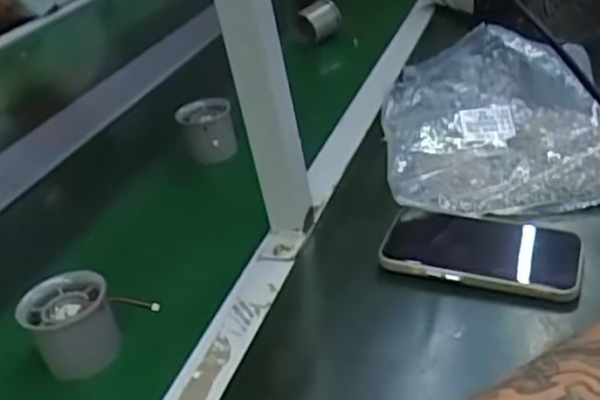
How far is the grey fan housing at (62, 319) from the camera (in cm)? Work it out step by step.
Opposite edges: (45, 279), (104, 368)
True span ≈ 7.3 cm
Apparent span = √((104 - 45)² + (368 - 279)²) = 107 px
Focal length ≈ 670 px
Distance = focal length · true span / apparent span = 670 · 7.3 / 107 = 45.7 cm
